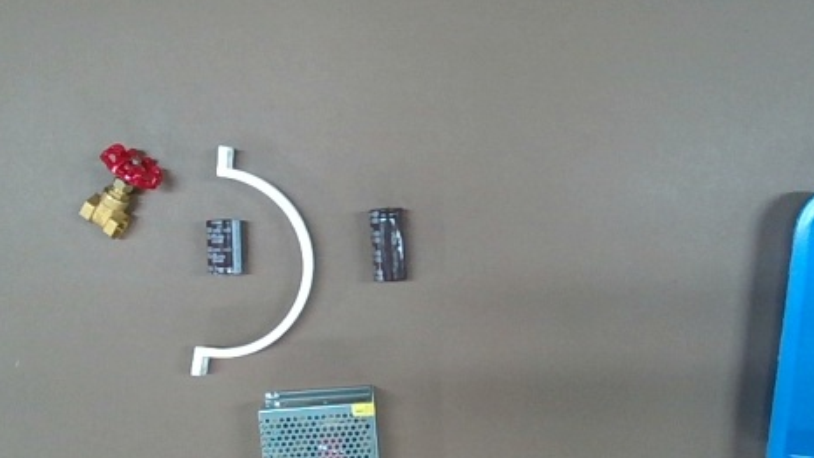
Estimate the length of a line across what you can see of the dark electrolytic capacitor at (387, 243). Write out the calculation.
Physical span: about 6.1 cm
Edge pixels: (386, 208), (389, 280)
Span in the image = sqrt((389 - 386)^2 + (280 - 208)^2) = 72 px
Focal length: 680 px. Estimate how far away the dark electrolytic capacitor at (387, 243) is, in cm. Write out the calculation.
Distance from the camera = focal length * physical span / span in the image = 680 * 6.1 / 72 = 57.6 cm
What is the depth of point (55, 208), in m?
0.596
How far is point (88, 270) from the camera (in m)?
0.601
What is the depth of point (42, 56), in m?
0.583
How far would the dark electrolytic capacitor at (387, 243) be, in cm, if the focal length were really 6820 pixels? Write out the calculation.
Distance from the camera = focal length * physical span / span in the image = 6820 * 6.1 / 72 = 577.8 cm
